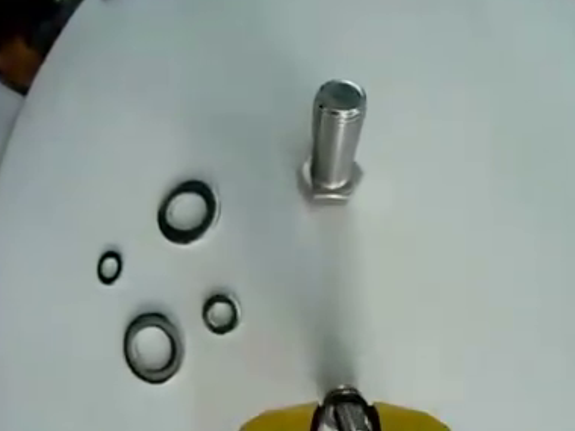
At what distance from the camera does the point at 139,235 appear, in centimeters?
16.3 centimeters

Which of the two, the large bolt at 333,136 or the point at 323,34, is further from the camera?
The point at 323,34

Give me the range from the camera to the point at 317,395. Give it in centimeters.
12.7 centimeters

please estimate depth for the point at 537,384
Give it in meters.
0.117 meters

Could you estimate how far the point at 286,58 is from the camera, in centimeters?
20.9 centimeters

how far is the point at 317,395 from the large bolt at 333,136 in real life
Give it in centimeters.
11.0 centimeters

